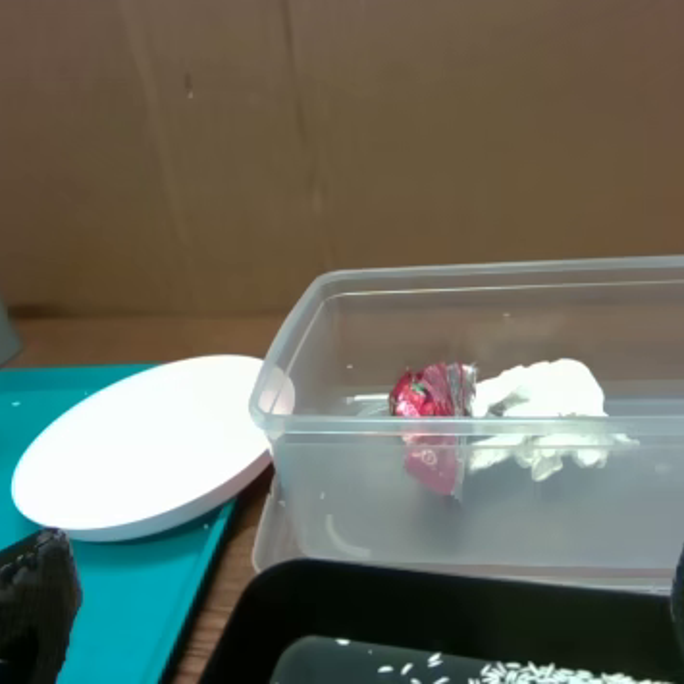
To be in line with the red wrapper located at [436, 392], the fingertips should slide 1.6 in right.
The forward offset of the red wrapper located at [436, 392] from the gripper's fingertips along the gripper's pointing direction is 11.1 in.
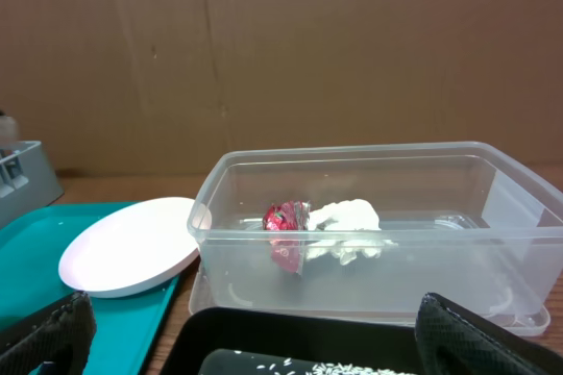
To be in line with the red wrapper located at [288, 217], the fingertips should slide 1.6 in right.
The forward offset of the red wrapper located at [288, 217] from the gripper's fingertips along the gripper's pointing direction is 11.1 in.
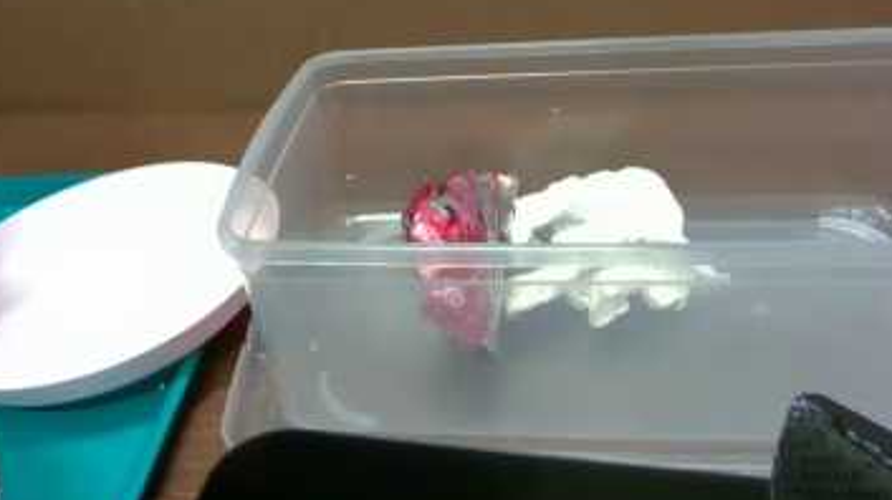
To be in line with the red wrapper located at [463, 210], the fingertips should slide 1.6 in right.
The forward offset of the red wrapper located at [463, 210] from the gripper's fingertips along the gripper's pointing direction is 11.1 in.
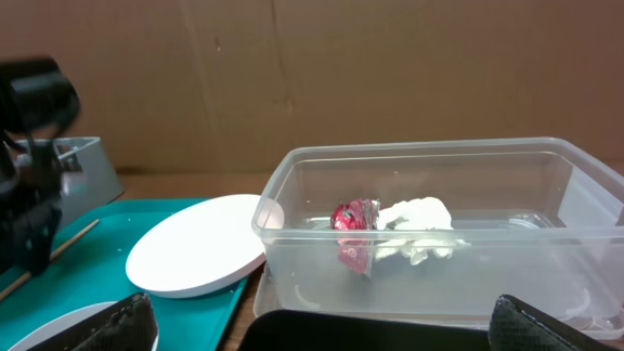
To be in line with the teal tray located at [83, 281], the fingertips should slide 11.0 in left.
The forward offset of the teal tray located at [83, 281] from the gripper's fingertips along the gripper's pointing direction is 9.8 in.
